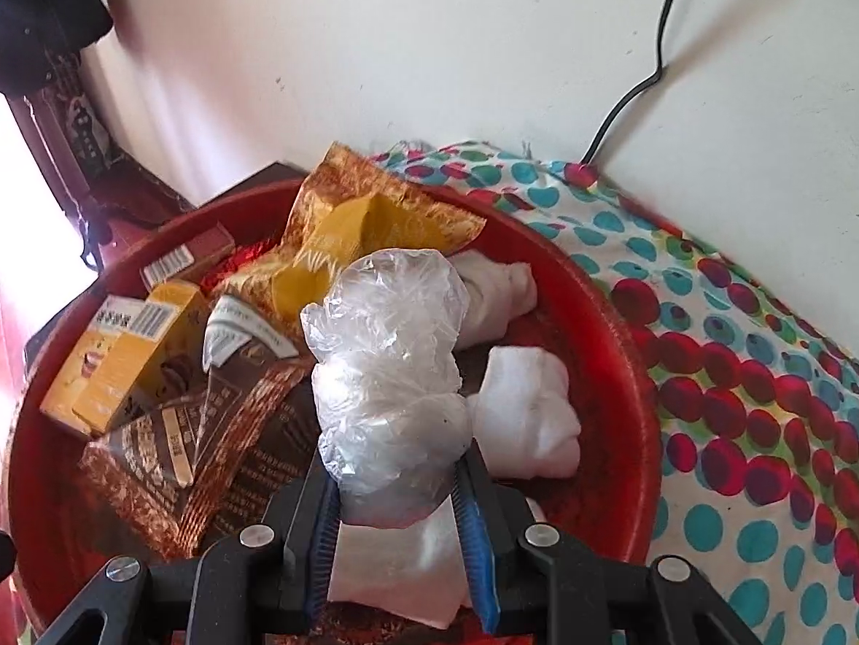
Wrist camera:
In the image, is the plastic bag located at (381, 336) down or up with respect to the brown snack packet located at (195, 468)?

up

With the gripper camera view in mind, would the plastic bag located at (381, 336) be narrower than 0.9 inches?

no

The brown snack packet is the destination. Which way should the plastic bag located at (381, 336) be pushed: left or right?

left

